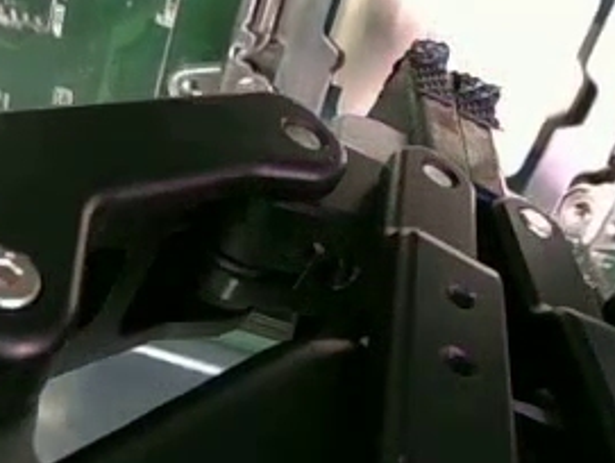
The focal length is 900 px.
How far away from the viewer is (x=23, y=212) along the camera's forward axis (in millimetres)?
80

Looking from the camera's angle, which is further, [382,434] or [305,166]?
[305,166]

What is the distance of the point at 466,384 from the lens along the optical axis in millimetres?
80

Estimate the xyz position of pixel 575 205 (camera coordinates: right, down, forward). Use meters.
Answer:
(0.055, -0.005, 0.181)

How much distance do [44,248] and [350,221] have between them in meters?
0.04

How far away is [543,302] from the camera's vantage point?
10.5 centimetres

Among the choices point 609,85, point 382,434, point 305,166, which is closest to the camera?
point 382,434

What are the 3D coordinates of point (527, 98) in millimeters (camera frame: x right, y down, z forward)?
(41, -25, 167)

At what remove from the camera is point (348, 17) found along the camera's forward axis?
0.16 metres

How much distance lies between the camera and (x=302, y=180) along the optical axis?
0.11 meters

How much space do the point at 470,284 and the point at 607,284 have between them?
11.2cm

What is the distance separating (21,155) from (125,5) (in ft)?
0.32

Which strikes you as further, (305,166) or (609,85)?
(609,85)

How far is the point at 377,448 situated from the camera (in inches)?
2.78

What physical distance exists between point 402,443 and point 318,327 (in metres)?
0.04

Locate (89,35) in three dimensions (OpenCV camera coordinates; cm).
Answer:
(-4.3, -3.9, 18.0)

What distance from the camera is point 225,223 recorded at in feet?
0.35

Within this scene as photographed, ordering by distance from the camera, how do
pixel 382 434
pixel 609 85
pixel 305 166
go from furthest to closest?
1. pixel 609 85
2. pixel 305 166
3. pixel 382 434

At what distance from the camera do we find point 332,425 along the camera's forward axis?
0.08 metres

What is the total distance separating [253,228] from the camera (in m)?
0.11

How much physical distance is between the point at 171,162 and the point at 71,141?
0.01 metres

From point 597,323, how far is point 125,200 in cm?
5.3

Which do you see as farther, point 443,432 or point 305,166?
point 305,166
